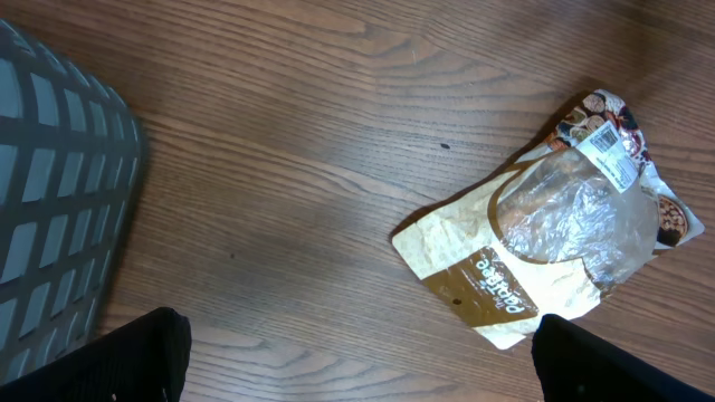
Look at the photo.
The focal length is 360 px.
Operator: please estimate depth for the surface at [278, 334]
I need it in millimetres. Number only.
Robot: 316
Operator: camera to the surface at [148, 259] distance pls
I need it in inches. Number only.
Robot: 11.8
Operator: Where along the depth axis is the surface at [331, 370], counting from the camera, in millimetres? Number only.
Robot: 322
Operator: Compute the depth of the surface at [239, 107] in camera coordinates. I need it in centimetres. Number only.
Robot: 29.8
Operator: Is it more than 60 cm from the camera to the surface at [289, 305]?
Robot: No.
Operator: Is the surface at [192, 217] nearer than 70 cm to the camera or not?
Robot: Yes.
